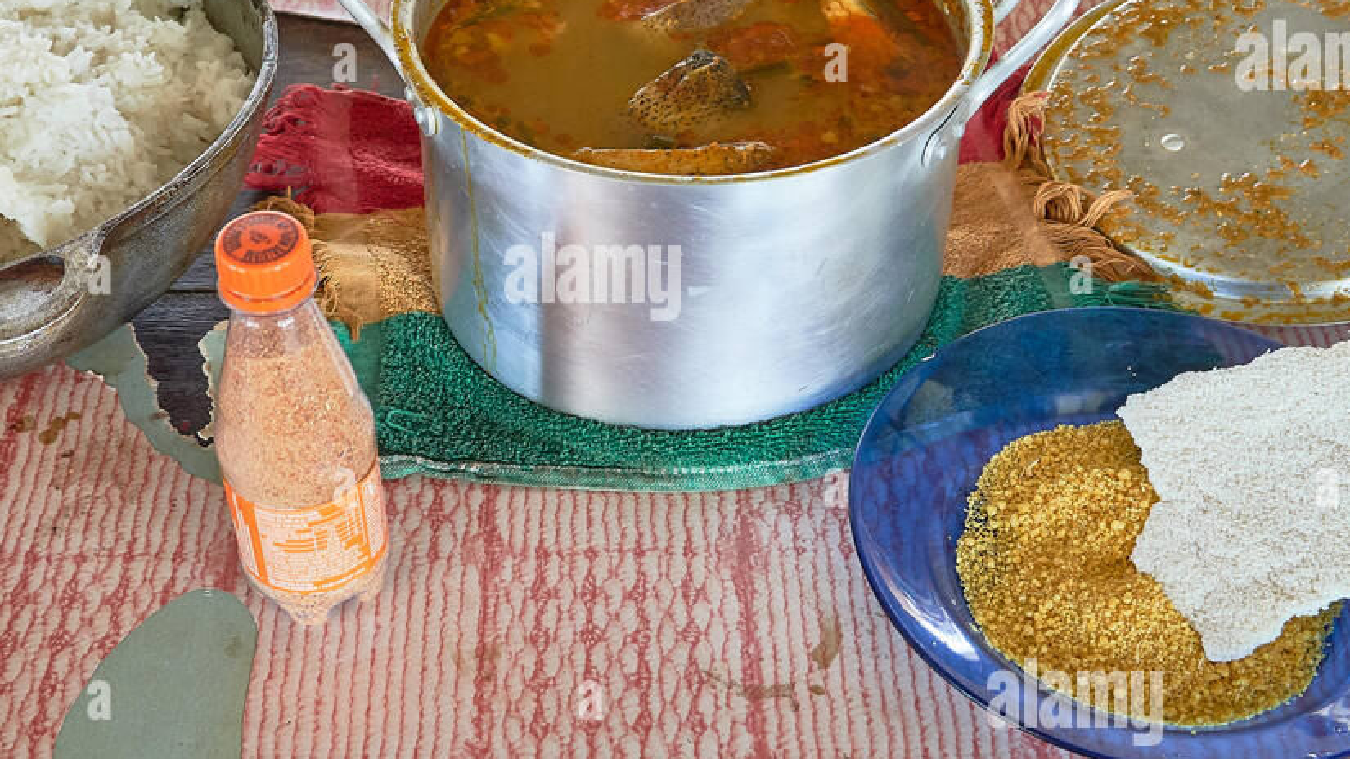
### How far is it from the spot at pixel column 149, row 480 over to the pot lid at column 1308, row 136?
around 51 cm

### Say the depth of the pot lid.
around 107 cm

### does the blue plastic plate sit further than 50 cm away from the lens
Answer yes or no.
yes

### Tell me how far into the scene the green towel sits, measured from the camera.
around 97 cm

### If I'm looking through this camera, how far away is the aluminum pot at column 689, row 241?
around 89 cm

